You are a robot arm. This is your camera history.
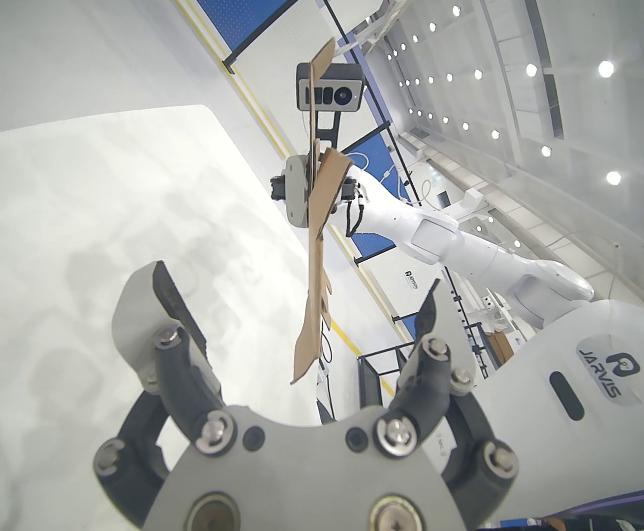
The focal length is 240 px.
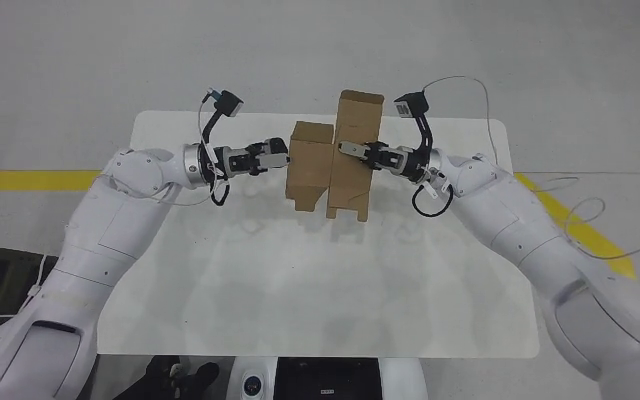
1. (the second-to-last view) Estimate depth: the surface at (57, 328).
0.19 meters, roughly.
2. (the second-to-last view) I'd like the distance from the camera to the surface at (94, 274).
Roughly 0.23 meters from the viewpoint.
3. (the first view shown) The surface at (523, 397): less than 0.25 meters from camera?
No
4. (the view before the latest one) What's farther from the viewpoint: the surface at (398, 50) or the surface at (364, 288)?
That would be the surface at (398, 50).
